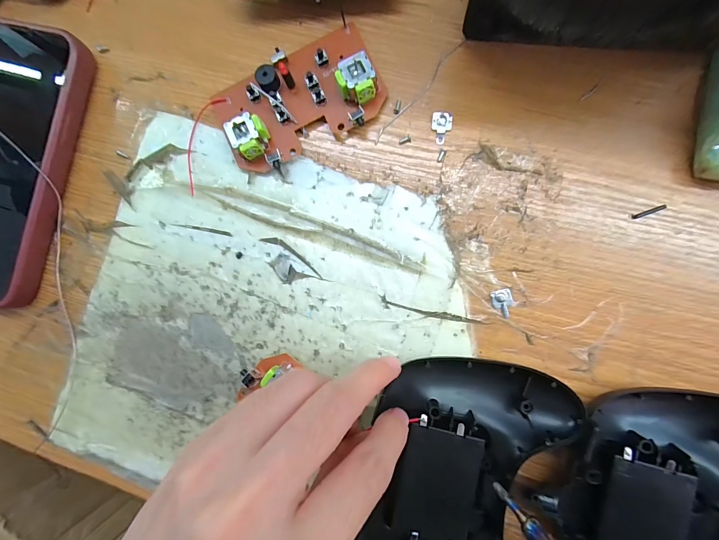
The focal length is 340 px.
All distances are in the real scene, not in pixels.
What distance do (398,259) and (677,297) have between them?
135 mm

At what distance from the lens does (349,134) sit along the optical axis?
0.188m

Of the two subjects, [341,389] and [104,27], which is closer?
[341,389]

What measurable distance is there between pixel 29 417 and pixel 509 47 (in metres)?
0.345

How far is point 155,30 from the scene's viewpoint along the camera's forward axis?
0.667 ft

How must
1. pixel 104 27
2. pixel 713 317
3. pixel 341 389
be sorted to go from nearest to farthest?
pixel 341 389 < pixel 713 317 < pixel 104 27

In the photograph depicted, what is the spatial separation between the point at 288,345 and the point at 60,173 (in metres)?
0.171

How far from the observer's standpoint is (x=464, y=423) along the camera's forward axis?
159 millimetres

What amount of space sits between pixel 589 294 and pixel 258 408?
162 millimetres

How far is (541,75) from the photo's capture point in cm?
17.5

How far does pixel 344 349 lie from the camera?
0.181 m

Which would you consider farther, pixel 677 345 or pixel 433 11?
pixel 433 11

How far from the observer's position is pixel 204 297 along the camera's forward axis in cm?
19.0

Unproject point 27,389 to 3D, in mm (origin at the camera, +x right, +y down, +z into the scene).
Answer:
(-198, 71, 200)

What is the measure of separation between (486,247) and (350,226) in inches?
2.85

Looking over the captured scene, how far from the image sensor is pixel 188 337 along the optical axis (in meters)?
0.192

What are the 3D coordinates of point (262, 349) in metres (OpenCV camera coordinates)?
(-0.054, 0.044, 0.187)

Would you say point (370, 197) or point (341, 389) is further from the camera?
point (370, 197)

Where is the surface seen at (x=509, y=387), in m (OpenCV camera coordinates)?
(0.075, 0.058, 0.167)

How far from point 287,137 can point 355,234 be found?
6.6 centimetres

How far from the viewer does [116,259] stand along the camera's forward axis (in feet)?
0.650

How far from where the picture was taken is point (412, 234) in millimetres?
177

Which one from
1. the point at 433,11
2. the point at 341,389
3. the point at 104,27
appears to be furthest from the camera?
the point at 104,27
